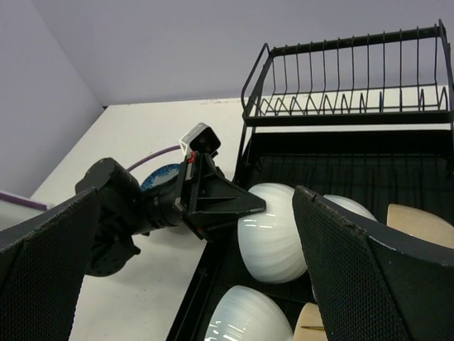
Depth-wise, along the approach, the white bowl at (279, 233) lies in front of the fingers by 6.3 cm.
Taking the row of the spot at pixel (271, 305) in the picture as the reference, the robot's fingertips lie above it.
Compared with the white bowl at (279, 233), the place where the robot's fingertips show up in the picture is higher.
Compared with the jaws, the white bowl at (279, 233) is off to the right.
